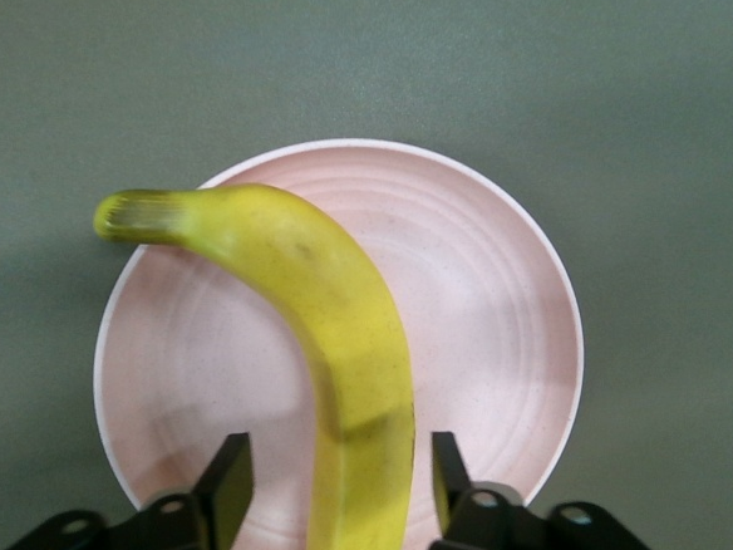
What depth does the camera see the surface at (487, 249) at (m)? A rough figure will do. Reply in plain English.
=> Roughly 0.20 m from the viewpoint.
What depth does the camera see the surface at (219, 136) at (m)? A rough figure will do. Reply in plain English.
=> Roughly 0.19 m from the viewpoint.
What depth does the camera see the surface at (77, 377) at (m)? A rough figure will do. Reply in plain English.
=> Roughly 0.20 m from the viewpoint.
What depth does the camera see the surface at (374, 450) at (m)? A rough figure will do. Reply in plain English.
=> Roughly 0.14 m from the viewpoint.
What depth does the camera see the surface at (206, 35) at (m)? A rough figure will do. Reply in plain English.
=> Roughly 0.18 m from the viewpoint.
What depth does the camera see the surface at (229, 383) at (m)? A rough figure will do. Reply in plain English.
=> Roughly 0.20 m from the viewpoint.
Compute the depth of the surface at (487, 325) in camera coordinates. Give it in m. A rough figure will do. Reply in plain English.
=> About 0.21 m.
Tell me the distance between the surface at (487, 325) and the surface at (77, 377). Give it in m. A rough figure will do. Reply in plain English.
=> ~0.17 m
